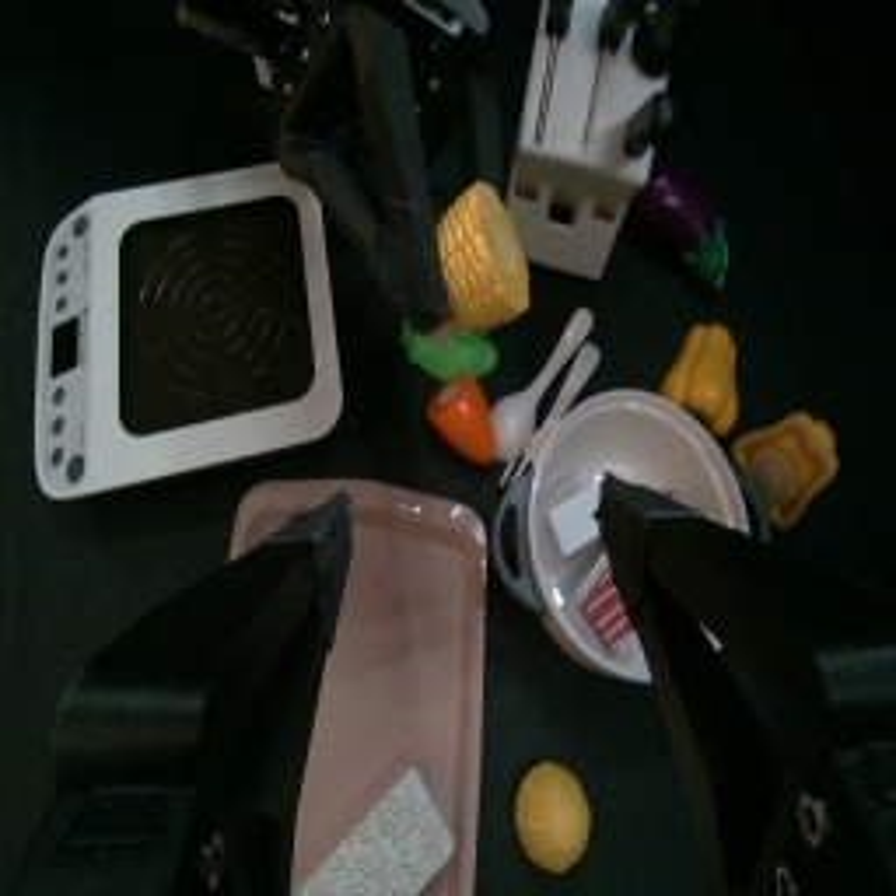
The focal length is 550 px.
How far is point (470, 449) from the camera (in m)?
0.329
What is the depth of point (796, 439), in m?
0.336
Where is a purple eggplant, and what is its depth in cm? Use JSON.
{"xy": [677, 222], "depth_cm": 37.4}
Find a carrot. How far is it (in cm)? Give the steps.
Location: (467, 418)
Endpoints: (438, 429), (488, 417)
Size in the image = √((488 − 438)² + (429 − 417)²) = 51 px
Physical size ≈ 3.1 cm
Distance from the camera = focal length × physical size ÷ size in the image = 550 × 3.1 ÷ 51 = 33.4 cm
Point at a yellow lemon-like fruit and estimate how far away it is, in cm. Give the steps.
Location: (551, 813)
Endpoints: (512, 817), (589, 817)
Size in the image = 589 − 512 = 77 px
Physical size ≈ 3.8 cm
Distance from the camera = focal length × physical size ÷ size in the image = 550 × 3.8 ÷ 77 = 27.1 cm
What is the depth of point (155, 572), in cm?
30.5
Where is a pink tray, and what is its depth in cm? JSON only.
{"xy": [351, 666], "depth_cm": 30.4}
